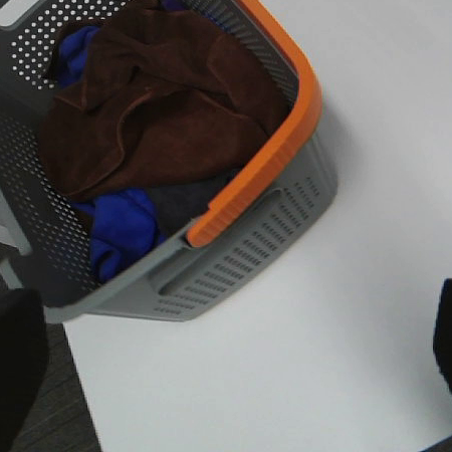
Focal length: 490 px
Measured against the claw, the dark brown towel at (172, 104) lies left.
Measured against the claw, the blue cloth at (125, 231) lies left.
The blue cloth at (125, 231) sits 483 mm from the camera.
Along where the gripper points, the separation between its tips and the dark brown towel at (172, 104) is 401 mm.
